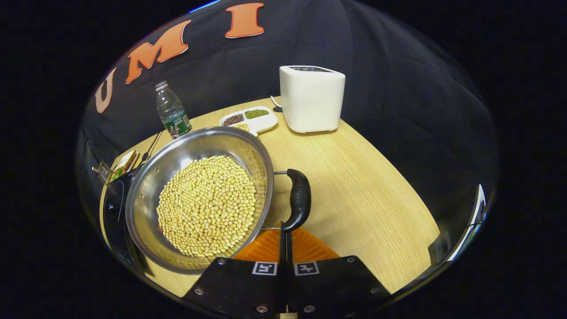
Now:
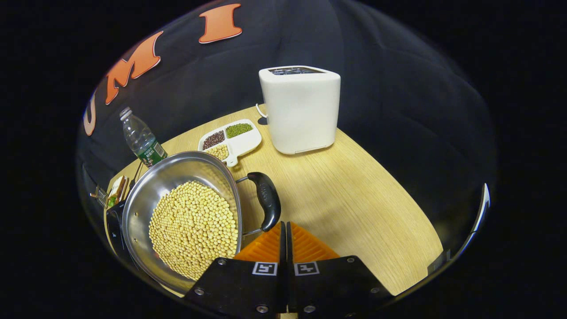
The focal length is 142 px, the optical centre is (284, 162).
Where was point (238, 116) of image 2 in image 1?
[255, 104]
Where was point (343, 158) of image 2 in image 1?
[345, 141]
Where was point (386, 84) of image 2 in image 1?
[389, 87]
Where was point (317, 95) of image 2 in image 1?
[326, 90]
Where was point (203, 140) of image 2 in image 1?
[224, 120]
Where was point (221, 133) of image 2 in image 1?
[240, 115]
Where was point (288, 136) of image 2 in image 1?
[302, 118]
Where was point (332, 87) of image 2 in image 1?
[339, 84]
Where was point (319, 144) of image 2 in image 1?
[326, 127]
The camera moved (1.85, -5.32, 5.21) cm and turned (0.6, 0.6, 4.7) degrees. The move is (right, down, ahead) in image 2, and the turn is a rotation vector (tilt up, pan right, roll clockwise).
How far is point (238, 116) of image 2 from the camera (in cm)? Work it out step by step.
In image 1: (255, 104)
Lens distortion: too large to triangulate
Depth by eye ≈ 41.8 cm
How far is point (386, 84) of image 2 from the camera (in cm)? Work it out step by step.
In image 1: (389, 87)
Lens distortion: too large to triangulate
Depth by eye ≈ 36.2 cm
